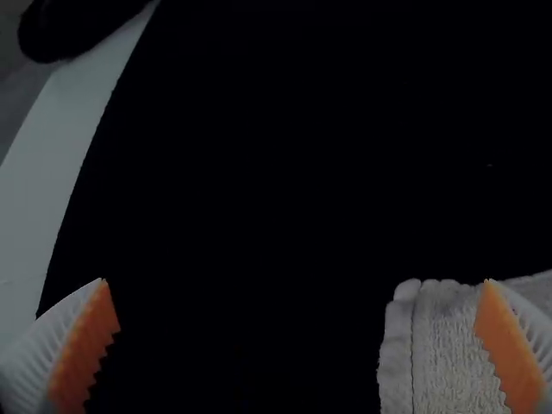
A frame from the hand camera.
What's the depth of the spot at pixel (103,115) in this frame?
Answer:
around 44.5 cm
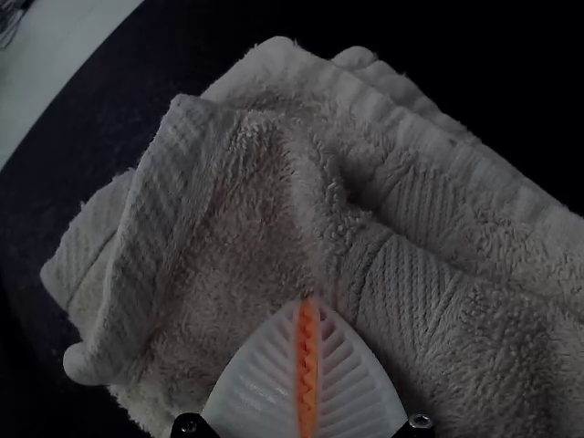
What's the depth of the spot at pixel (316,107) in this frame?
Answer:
around 15.9 cm
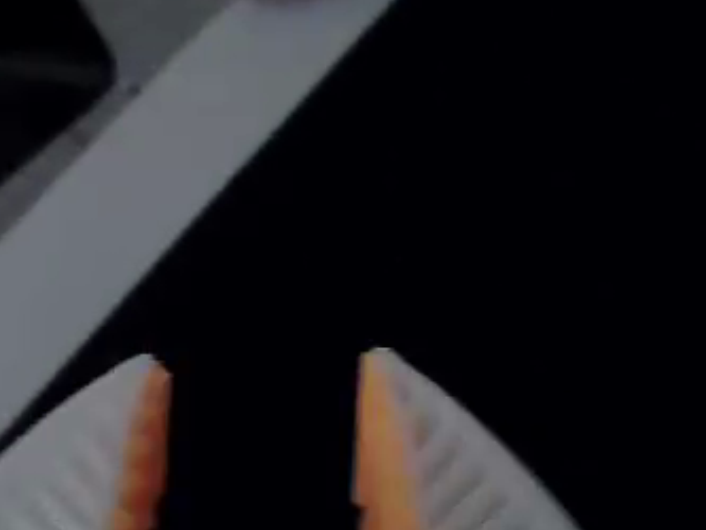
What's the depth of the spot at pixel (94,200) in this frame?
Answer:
around 86.9 cm
